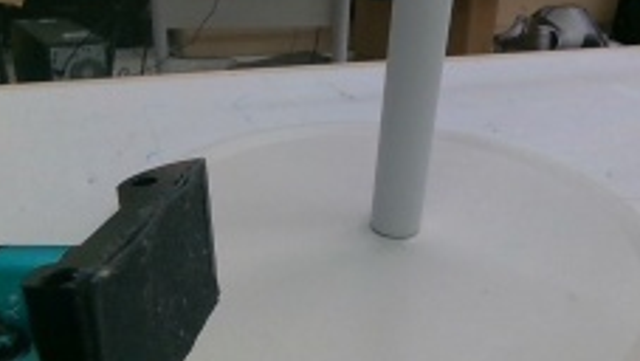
Question: Give the depth of pixel (458, 337) relative to the camera. (in millimeters)
Answer: around 179 mm

Question: Does pixel (305, 9) or pixel (210, 60) sit farther from the camera?
Answer: pixel (210, 60)

Question: depth from camera for pixel (379, 339)
(in millimeters)
Answer: around 178 mm

Question: I'd like the distance from the camera to pixel (210, 322). (in millimeters)
Answer: around 183 mm

Question: Camera-to-pixel (257, 32) range? (in millimeters)
Answer: around 2518 mm

Question: Could you estimate how far pixel (630, 187) is from the camera? (in millimeters)
Answer: around 293 mm

